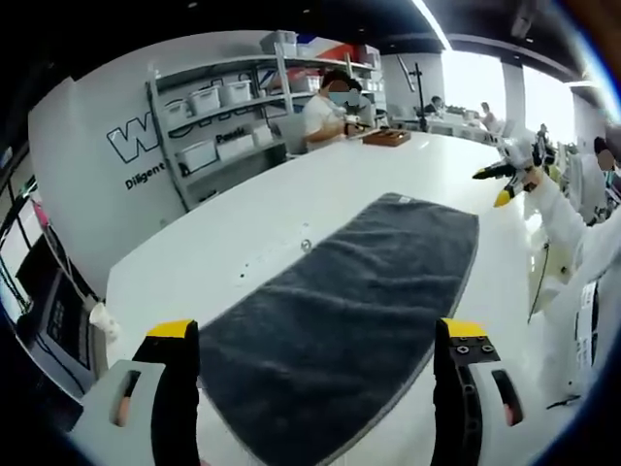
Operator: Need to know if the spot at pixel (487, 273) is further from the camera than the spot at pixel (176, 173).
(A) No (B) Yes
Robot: A
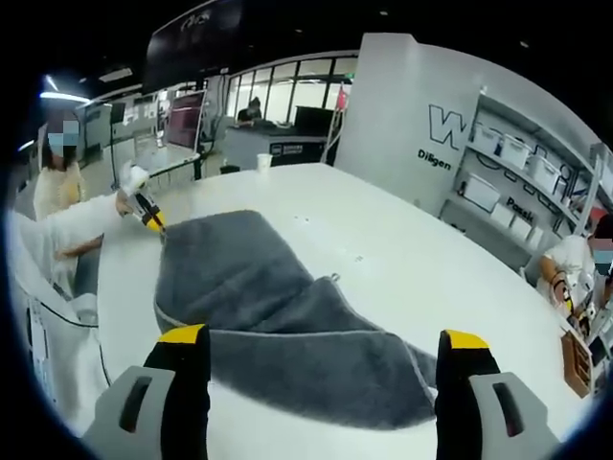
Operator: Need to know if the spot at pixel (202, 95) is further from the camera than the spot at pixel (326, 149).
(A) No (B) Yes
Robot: A
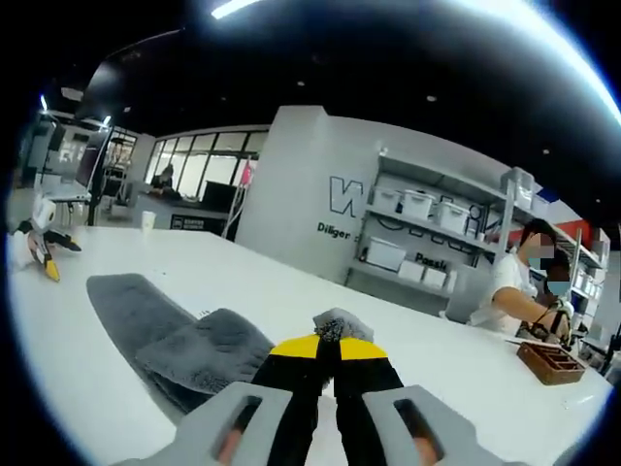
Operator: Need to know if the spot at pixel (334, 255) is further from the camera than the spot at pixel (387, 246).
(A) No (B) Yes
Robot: B
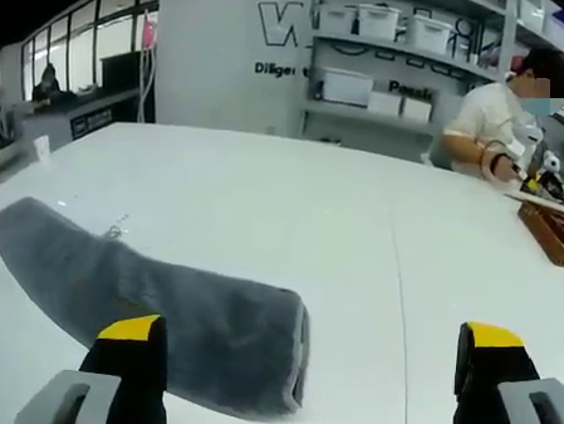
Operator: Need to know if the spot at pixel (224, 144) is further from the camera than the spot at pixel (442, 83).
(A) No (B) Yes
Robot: A
